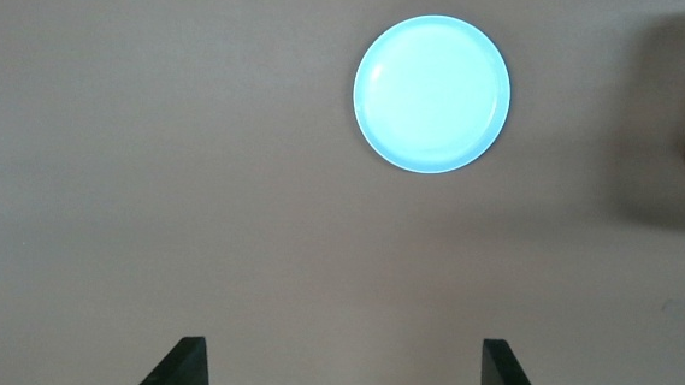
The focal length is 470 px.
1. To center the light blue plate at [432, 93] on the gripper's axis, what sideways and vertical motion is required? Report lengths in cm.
You'd move 8.2 cm right and 14.3 cm up.
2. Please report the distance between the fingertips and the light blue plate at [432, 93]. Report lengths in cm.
Distance is 44.9 cm.
